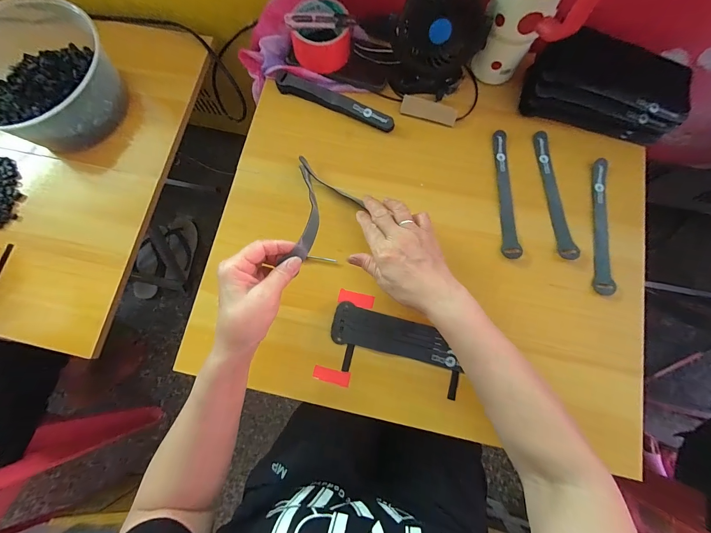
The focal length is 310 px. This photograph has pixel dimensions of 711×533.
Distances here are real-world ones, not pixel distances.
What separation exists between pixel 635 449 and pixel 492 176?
392 mm

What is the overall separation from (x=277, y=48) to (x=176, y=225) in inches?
28.20

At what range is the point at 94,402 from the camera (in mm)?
891

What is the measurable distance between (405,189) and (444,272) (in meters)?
0.17

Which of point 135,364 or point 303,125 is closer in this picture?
point 303,125

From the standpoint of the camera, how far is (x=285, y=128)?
1.509ft

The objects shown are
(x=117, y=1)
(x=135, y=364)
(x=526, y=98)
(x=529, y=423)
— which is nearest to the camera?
(x=529, y=423)

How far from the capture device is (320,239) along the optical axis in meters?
0.44

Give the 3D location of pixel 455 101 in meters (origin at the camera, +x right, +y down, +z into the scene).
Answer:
(0.155, -0.256, 0.474)

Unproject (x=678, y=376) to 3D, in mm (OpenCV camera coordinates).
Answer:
(947, 322, 895)

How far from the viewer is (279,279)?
1.044 feet

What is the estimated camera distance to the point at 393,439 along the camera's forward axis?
48.5cm

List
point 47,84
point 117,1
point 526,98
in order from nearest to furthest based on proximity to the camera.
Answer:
point 526,98
point 47,84
point 117,1

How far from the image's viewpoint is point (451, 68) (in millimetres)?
457

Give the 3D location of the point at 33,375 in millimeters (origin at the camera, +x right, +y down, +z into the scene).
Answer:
(-578, 195, 547)

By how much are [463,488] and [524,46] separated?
62.9 centimetres

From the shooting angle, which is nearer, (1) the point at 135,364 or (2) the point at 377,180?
(2) the point at 377,180

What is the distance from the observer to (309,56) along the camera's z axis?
18.42 inches

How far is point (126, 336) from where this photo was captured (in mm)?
952

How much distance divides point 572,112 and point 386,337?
1.395 ft

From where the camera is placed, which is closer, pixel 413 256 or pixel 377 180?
pixel 413 256

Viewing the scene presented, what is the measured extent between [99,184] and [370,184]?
53.0cm

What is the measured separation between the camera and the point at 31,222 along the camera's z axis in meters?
0.53
